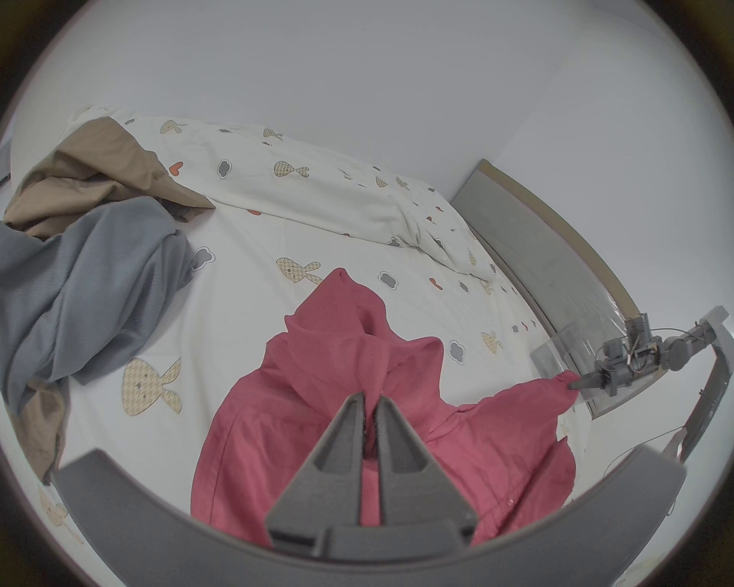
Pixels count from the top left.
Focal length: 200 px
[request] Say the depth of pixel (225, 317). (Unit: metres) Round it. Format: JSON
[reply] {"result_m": 0.20}
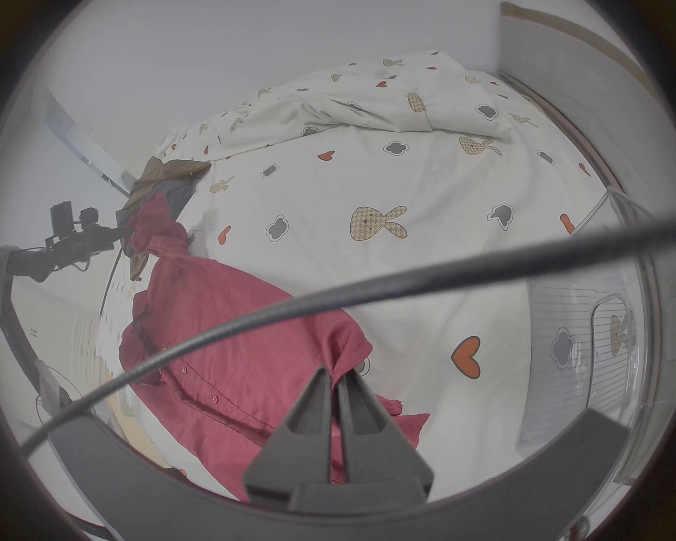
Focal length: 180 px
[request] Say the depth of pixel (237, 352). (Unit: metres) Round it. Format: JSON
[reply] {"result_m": 0.20}
